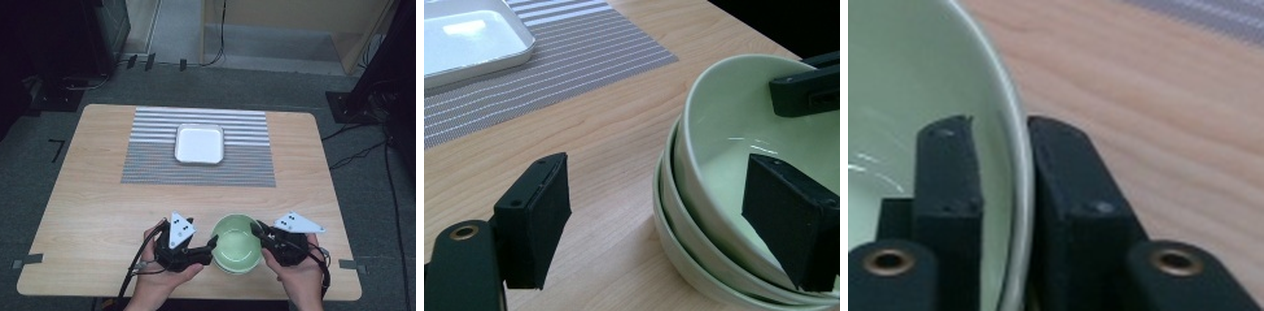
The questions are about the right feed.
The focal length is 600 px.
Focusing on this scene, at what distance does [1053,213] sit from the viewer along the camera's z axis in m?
0.08

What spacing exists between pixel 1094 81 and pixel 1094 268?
17.8 cm

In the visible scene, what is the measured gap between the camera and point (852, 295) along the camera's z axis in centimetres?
6.0

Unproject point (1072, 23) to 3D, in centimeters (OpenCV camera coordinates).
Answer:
(0.6, -5.8, 26.6)

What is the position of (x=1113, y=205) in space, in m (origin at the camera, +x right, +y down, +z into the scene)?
(0.007, 0.006, 0.077)

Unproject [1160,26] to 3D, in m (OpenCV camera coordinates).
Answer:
(0.043, -0.056, 0.266)

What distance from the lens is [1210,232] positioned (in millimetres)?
212

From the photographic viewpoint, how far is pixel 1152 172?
0.737ft

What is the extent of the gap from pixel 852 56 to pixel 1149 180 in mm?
130

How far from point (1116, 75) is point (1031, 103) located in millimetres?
37

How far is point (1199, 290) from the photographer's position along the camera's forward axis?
0.07 m

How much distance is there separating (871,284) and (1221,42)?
22.5cm

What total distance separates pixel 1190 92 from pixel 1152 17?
43 millimetres

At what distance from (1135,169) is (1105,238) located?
15.2cm

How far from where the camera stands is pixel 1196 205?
218 mm

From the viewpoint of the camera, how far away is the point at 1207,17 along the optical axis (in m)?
0.27

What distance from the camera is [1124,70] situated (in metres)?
0.25

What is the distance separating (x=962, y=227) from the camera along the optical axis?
71 millimetres
